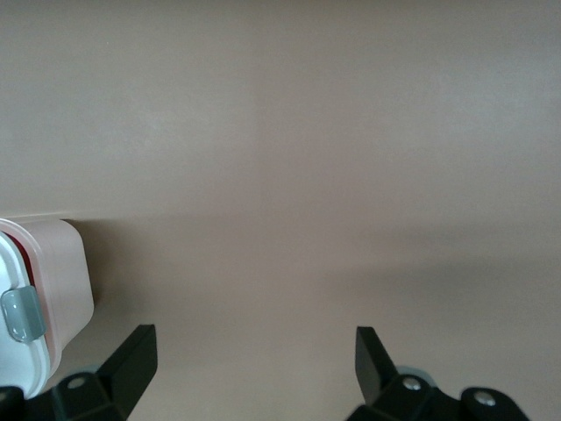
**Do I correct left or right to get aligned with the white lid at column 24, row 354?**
left

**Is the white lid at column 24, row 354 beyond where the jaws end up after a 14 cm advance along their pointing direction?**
yes

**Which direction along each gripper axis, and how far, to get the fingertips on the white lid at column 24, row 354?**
32.4 cm to the left, 15.8 cm down and 26.2 cm forward

